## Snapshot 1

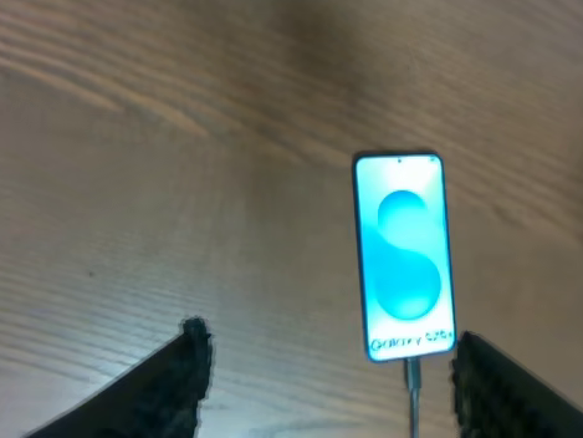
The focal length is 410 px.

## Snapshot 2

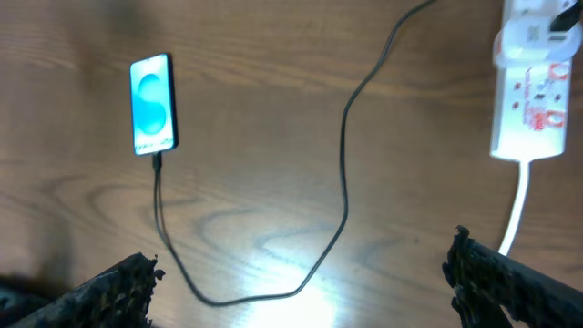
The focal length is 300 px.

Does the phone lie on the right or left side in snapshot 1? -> Right.
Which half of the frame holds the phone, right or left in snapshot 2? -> Left.
